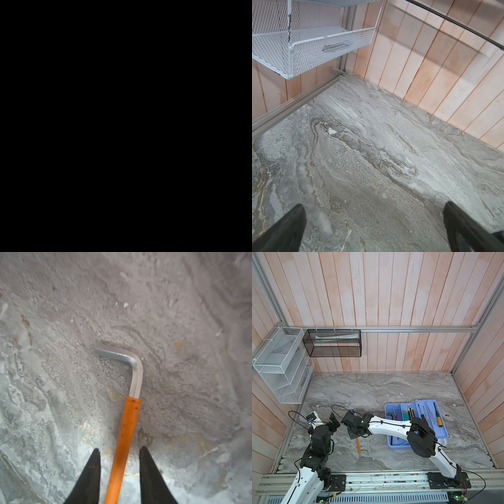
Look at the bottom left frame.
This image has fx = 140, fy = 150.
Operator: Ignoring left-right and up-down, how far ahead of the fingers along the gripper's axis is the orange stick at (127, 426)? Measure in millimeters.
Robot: About 17 millimeters.
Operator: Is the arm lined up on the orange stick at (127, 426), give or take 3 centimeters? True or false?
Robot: True.
